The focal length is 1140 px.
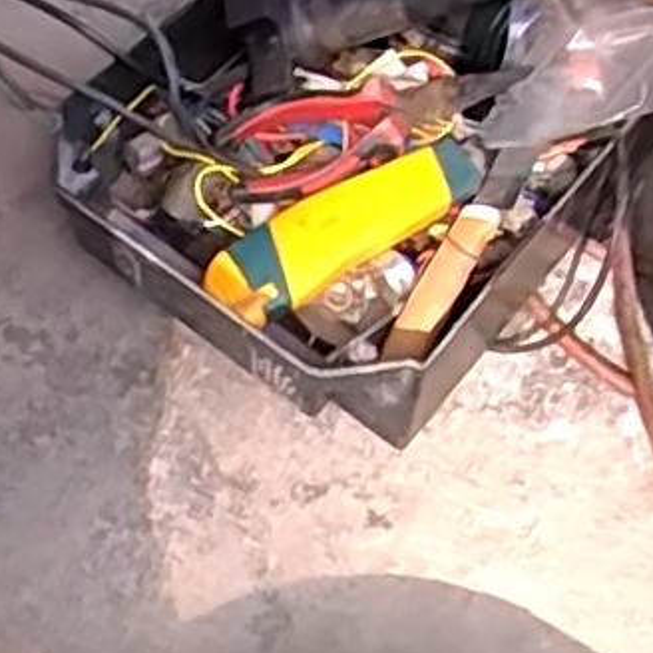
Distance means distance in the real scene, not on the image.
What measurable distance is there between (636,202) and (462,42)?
0.412ft

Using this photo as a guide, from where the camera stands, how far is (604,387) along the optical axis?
0.55 meters

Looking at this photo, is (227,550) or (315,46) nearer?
(227,550)

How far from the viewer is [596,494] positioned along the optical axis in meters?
0.53

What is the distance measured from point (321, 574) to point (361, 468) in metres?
0.05

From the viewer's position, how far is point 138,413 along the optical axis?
20.58 inches

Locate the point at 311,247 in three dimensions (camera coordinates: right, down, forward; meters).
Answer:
(-0.007, -0.035, 0.508)

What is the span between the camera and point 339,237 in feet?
1.67

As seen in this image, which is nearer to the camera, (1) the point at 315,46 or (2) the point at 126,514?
(2) the point at 126,514

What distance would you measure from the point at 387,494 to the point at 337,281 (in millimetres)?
96

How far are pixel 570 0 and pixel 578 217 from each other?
11.1 cm

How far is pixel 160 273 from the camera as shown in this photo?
469 millimetres

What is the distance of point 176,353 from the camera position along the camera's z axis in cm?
53.9

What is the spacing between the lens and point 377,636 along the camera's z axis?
0.48 m

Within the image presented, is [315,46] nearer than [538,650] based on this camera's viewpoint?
No

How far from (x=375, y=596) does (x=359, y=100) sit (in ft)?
0.73

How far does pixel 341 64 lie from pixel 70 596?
302 mm

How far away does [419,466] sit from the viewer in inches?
20.46

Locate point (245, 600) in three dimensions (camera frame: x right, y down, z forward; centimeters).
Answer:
(-3.3, 11.2, 48.4)

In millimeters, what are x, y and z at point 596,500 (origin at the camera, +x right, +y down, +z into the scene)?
(120, 77, 525)

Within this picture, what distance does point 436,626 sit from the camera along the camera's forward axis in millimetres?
487
